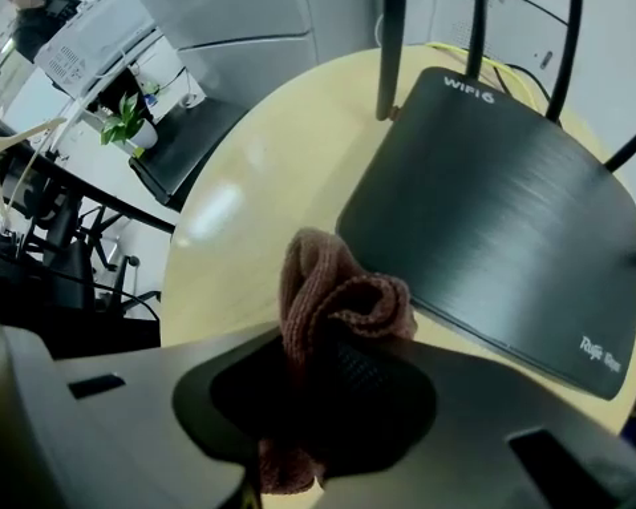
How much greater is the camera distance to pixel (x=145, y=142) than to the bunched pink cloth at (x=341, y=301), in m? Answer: 0.397
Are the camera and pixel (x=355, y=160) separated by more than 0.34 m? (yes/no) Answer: No.
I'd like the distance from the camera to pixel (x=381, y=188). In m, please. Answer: 0.090
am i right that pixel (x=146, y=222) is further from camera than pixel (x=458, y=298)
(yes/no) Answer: Yes.
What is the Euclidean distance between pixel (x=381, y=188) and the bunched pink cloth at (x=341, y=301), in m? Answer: 0.057
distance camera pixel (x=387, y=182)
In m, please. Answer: 0.090
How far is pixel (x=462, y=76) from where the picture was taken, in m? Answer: 0.095
